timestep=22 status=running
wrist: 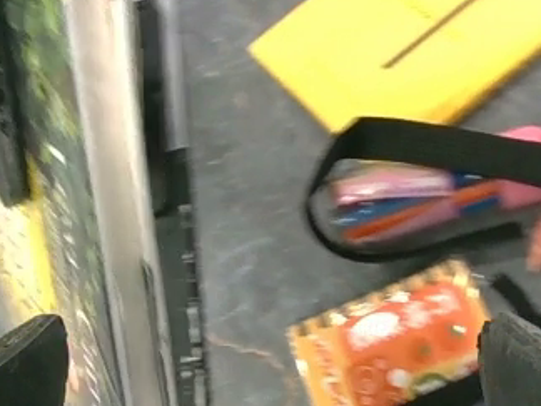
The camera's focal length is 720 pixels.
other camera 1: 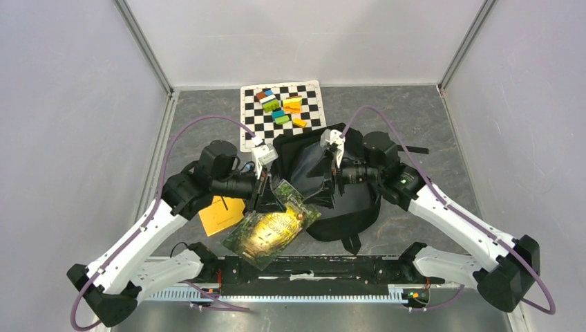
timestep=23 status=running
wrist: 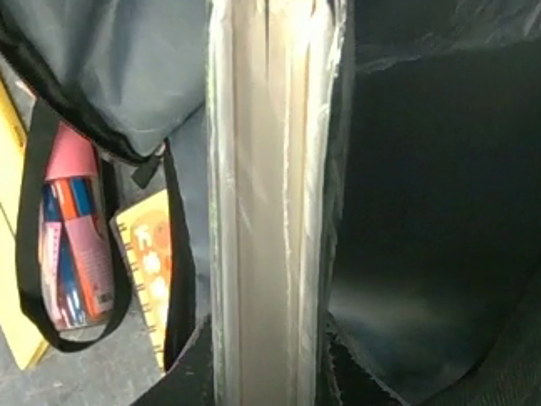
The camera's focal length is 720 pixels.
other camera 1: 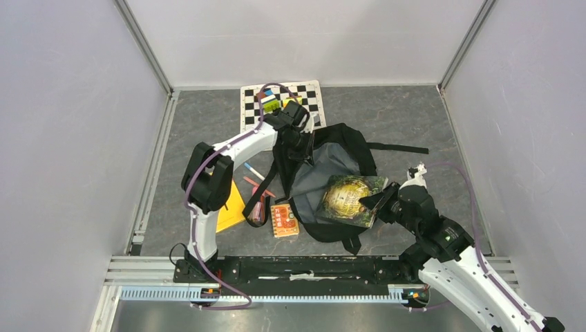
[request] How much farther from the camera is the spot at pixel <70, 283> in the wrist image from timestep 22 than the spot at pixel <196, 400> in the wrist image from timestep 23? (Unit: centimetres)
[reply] 7.3
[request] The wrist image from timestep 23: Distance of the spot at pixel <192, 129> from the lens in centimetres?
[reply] 36.4
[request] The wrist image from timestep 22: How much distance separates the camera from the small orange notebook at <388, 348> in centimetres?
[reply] 39.0
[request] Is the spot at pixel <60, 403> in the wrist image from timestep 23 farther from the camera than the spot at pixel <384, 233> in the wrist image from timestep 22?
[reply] Yep
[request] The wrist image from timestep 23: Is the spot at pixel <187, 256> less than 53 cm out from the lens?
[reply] Yep
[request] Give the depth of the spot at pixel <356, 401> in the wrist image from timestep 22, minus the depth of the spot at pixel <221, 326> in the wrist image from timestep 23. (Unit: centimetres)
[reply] 29.9
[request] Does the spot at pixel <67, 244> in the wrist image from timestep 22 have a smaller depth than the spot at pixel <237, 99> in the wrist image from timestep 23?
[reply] Nope
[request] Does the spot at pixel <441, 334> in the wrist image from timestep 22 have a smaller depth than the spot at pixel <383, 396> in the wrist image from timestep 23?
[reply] Nope
